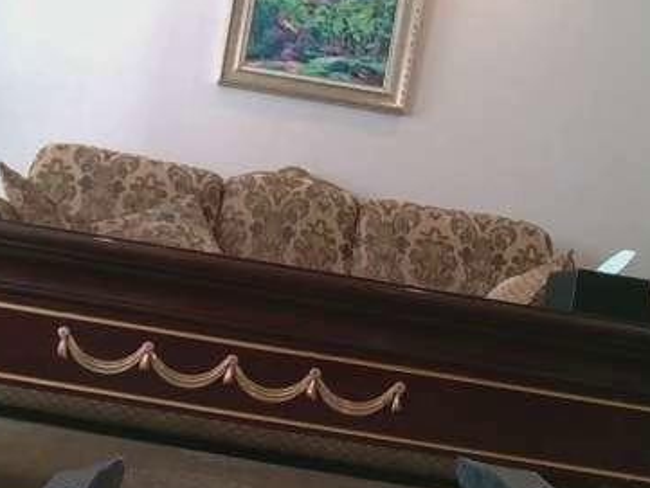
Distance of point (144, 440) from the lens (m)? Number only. 2.01
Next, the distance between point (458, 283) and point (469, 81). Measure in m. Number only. 0.98
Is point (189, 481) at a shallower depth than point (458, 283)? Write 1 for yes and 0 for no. 1
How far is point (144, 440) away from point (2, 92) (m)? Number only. 1.76
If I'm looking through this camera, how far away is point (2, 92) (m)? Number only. 2.95
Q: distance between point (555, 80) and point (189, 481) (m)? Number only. 2.35
